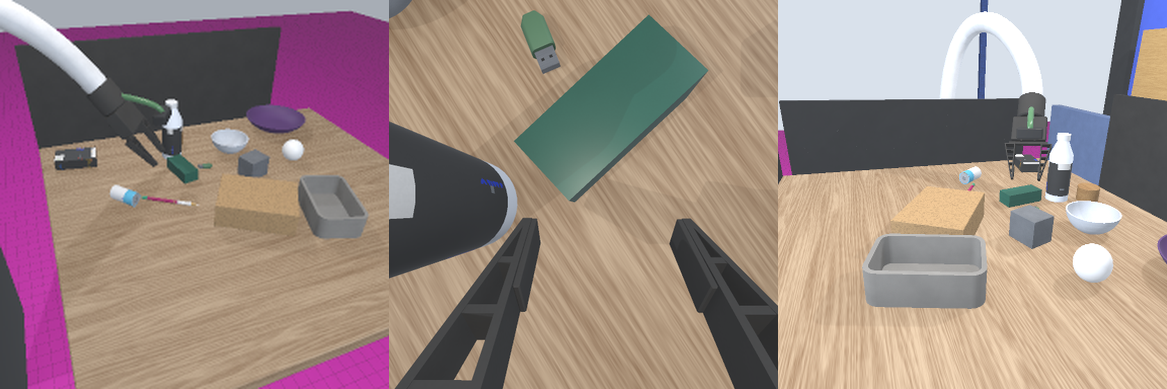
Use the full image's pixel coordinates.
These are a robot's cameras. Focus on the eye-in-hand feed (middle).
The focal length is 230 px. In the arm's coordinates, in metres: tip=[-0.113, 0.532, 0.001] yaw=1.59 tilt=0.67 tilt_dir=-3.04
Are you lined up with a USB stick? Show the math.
USB stick: pixel (540, 41)
Going straight down, the gripper lands at: (603, 225)
Error right in the image ≈ -0.038 m
Error up in the image ≈ 0.110 m
Image right, in the arm's axes = (cos(yaw), sin(yaw)) = (cos(1.59), sin(1.59)) = (-0.019, 1.000)
Image up, in the arm's axes = (-sin(yaw), cos(yaw)) = (-1.000, -0.019)
Move = error right × image right + error up × image up = -0.038 × (-0.019, 1.000) + 0.110 × (-1.000, -0.019) = (-0.109, -0.040) m
Target = tip + move = (-0.113, 0.532) + (-0.109, -0.040) = (-0.222, 0.492) m
Length of the move = √((-0.109)² + (-0.040)²) = 0.116 m
Lined up (within 0.02 m)? 0.116 ≥ 0.02, so no
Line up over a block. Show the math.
Block: pixel (611, 108)
Going straight down, the gripper lands at: (603, 225)
Error right in the image ≈ 0.003 m
Error up in the image ≈ 0.059 m
Image right, in the arm's axes = (cos(yaw), sin(yaw)) = (cos(1.59), sin(1.59)) = (-0.019, 1.000)
Image up, in the arm's axes = (-sin(yaw), cos(yaw)) = (-1.000, -0.019)
Move = error right × image right + error up × image up = 0.003 × (-0.019, 1.000) + 0.059 × (-1.000, -0.019) = (-0.059, 0.002) m
Target = tip + move = (-0.113, 0.532) + (-0.059, 0.002) = (-0.172, 0.534) m
Length of the move = √((-0.059)² + 0.002²) = 0.059 m
Lined up before the move (within 0.02 m)? 0.059 ≥ 0.02, so no
